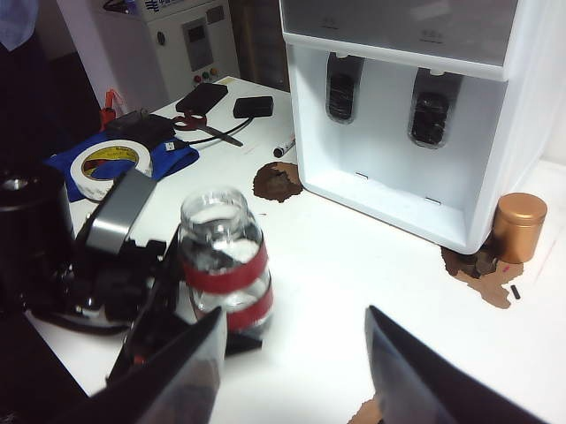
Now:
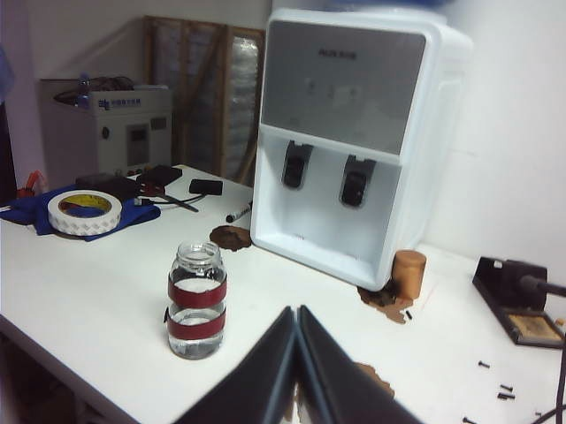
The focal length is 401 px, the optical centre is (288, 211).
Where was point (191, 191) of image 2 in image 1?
[236, 115]
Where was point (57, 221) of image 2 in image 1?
[81, 187]
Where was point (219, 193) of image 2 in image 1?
[269, 113]
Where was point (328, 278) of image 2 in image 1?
[400, 235]
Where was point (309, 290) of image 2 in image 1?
[376, 254]
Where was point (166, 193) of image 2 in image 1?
[208, 124]
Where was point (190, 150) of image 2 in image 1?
[256, 39]
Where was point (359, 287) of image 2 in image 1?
[444, 248]
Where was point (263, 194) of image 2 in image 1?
[307, 127]
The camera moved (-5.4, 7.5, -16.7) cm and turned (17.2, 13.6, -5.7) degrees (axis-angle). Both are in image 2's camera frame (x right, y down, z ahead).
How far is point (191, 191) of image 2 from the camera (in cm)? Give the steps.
Same point in image 1: (236, 115)
Lens distortion: small
Without the rotation = (236, 115) rotated by (-17.2, -13.6, 5.7) degrees = (141, 226)
Shift in x = 141 - 191 = -50 px
Pixels from centre = 141 - 288 = -147 px
Depth = (focal length * move right - pixels from centre * move ahead) / shift = (401 * (-5.4) - (-147) * (-16.7)) / (-50) = (-2165.4 - 2454.9) / (-50) = -4620.3 / (-50) = 92.4 cm
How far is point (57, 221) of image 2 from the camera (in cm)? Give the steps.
Same point in image 1: (81, 187)
Lens distortion: small
Without the rotation = (81, 187) rotated by (-17.2, -13.6, 5.7) degrees = (-69, 286)
Shift in x = -69 - 57 = -126 px
Pixels from centre = -69 - 288 = -357 px
Depth = (focal length * move right - pixels from centre * move ahead) / shift = (401 * (-5.4) - (-357) * (-16.7)) / (-126) = (-2165.4 - 5961.9) / (-126) = -8127.3 / (-126) = 64.5 cm
